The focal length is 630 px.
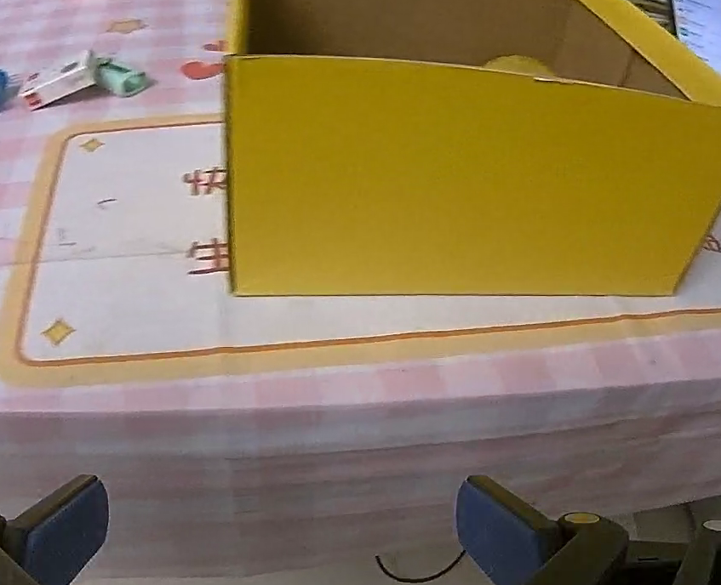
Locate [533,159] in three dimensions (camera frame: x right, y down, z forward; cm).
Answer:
(7.3, -5.6, 25.6)

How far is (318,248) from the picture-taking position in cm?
27.7

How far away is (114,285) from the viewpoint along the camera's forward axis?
28.6 centimetres

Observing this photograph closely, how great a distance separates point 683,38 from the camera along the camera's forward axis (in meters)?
0.526

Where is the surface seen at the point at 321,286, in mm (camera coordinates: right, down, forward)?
(-18, -3, 293)

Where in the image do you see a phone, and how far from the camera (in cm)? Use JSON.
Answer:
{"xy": [700, 14], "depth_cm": 53.1}

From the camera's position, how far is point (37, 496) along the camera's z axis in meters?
0.258

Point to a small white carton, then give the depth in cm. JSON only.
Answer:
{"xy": [60, 79], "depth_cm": 38.6}

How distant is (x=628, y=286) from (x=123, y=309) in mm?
257

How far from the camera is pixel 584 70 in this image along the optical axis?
0.410 m

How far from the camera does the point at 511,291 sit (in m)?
0.313

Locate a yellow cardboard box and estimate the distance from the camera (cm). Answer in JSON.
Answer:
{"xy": [472, 176], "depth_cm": 25.9}

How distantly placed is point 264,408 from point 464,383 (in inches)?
3.42

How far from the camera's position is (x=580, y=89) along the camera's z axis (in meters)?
0.234

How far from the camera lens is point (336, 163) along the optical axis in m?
0.246

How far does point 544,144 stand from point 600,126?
26 mm

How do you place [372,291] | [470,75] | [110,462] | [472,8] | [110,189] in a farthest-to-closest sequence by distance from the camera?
[472,8] → [110,189] → [372,291] → [110,462] → [470,75]

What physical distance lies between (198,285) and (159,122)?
0.157 metres

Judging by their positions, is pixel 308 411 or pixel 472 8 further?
pixel 472 8

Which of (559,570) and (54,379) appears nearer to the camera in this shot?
(559,570)
